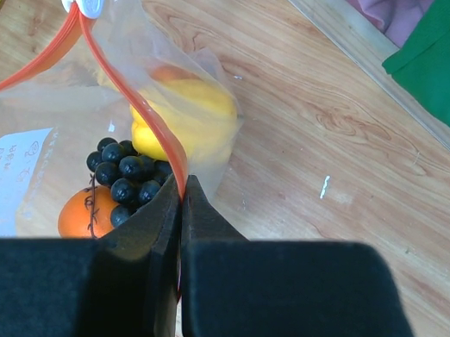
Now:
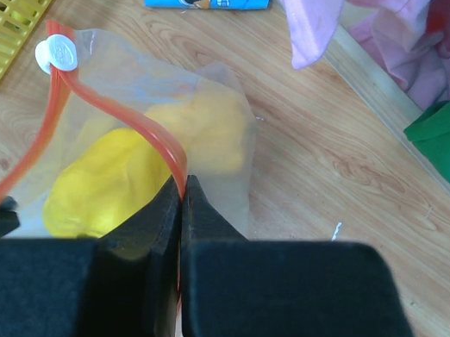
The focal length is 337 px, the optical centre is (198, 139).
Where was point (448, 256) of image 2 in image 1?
[440, 200]
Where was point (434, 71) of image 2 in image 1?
[410, 9]
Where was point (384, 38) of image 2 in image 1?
out of view
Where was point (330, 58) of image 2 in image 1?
[304, 8]
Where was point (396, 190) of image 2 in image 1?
[382, 137]
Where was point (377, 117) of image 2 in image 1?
[357, 66]
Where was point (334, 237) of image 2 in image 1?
[323, 191]
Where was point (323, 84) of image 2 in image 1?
[300, 37]
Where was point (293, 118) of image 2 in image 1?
[272, 74]
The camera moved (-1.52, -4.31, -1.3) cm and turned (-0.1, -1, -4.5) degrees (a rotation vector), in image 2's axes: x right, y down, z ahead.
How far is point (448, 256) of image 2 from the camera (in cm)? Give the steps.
Match in image 1: (440, 200)
Lens distortion: small
With the camera's turn undone = (440, 200) rotated by (0.1, 1, 4.5) degrees = (443, 219)
Shift in y = 219 - 256 = -37 px
Pixels from centre = 219 - 139 = 80 px
Depth = (focal length · move down - pixels from centre · move ahead) / shift = (337 · (-4.31) - 80 · (-1.3)) / (-37) = (-1452.47 - (-104)) / (-37) = -1348.47 / (-37) = 36.4 cm
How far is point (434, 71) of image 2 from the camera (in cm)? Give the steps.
Match in image 1: (410, 9)
Lens distortion: small
With the camera's turn undone = (410, 9) rotated by (0.1, 1, 4.5) degrees = (428, 24)
Shift in y = 24 - 71 = -47 px
Pixels from centre = 24 - 139 = -115 px
Depth = (focal length · move down - pixels from centre · move ahead) / shift = (337 · (-4.31) - (-115) · (-1.3)) / (-47) = (-1452.47 - 149.5) / (-47) = -1601.97 / (-47) = 34.1 cm
